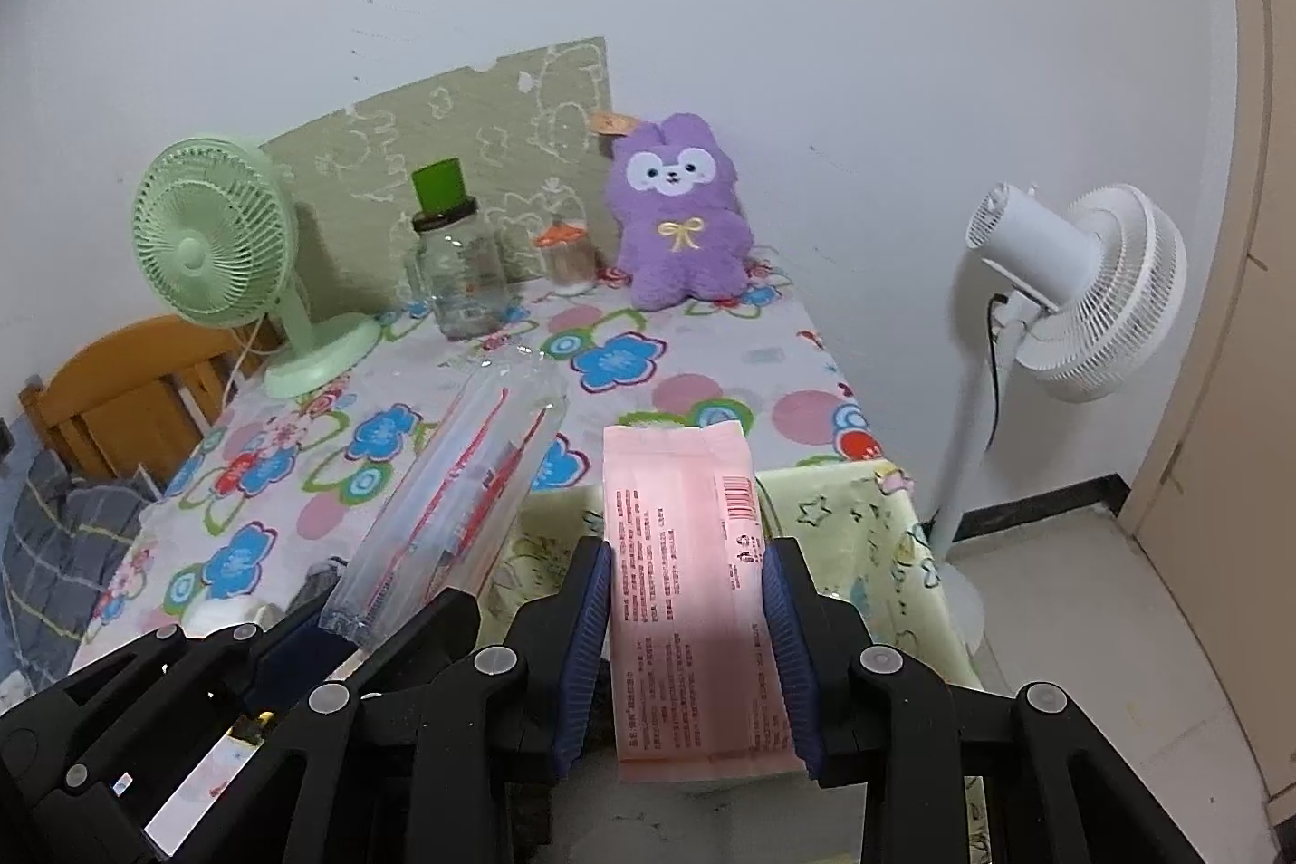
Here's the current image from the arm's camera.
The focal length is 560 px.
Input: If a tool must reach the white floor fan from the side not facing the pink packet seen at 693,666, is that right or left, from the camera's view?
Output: right
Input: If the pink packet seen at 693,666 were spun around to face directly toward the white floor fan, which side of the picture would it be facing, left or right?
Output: right
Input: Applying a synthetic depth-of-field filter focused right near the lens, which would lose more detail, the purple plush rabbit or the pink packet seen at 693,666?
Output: the purple plush rabbit
